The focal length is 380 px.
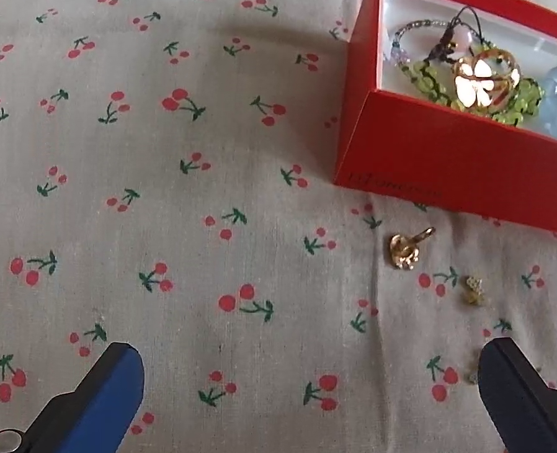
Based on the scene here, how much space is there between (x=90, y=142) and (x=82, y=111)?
1.8cm

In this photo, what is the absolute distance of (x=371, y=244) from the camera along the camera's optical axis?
0.174 m

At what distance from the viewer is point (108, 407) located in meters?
0.093

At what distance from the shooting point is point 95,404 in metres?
0.088

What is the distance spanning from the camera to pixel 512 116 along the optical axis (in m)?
0.160

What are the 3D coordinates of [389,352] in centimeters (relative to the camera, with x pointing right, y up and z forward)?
(4.0, -4.6, 15.8)

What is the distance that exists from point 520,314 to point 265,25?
182 millimetres

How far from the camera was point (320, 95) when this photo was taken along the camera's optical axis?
200 mm

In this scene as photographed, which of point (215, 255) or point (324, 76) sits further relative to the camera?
point (324, 76)

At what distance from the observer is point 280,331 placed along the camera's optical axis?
0.516ft

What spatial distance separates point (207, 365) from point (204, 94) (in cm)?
11.2

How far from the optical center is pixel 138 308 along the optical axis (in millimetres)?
154

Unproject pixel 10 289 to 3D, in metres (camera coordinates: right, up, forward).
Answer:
(-0.102, -0.024, 0.150)

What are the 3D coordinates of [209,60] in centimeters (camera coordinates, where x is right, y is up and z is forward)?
(-3.2, 7.6, 19.8)

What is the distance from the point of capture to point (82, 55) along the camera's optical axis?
19.4 cm

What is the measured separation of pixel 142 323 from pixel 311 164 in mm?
92

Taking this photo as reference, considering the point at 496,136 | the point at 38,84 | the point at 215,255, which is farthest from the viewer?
the point at 38,84

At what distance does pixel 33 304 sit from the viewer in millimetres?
149

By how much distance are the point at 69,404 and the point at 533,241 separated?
192mm

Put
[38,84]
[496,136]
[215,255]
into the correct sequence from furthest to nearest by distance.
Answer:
[38,84] > [215,255] > [496,136]

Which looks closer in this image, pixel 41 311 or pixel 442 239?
pixel 41 311

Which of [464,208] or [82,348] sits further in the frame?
[464,208]
